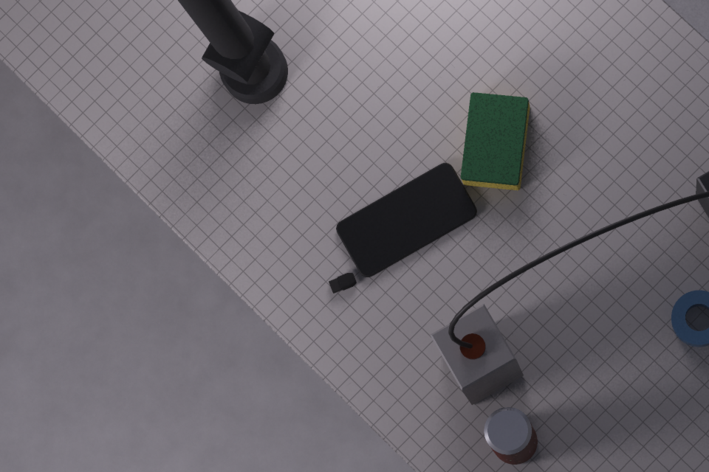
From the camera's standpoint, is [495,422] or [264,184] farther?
[264,184]

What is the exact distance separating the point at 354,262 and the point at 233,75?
0.267m

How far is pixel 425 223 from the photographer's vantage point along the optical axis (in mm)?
2917

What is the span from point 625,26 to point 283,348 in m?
1.052

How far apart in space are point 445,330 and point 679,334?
0.291 metres

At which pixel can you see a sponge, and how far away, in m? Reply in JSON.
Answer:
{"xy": [495, 141], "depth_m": 2.896}

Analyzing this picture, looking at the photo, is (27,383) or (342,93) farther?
(27,383)

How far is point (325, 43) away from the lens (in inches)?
117.33

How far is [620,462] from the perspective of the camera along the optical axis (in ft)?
9.339

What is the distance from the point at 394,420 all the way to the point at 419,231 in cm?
22.6

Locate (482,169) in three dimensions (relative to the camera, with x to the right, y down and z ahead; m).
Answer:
(0.150, -0.077, 2.891)

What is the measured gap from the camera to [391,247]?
2.917 meters

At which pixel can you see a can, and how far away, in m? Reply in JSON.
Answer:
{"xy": [510, 435], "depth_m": 2.733}

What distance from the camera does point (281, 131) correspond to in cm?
296.7

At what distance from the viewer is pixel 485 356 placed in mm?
2737

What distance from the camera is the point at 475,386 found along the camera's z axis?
275.6 cm

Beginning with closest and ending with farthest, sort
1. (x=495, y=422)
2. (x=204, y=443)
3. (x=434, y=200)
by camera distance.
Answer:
(x=495, y=422)
(x=434, y=200)
(x=204, y=443)

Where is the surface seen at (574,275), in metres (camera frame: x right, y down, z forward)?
(0.259, 0.046, 2.892)

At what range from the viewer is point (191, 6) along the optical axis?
2618 mm
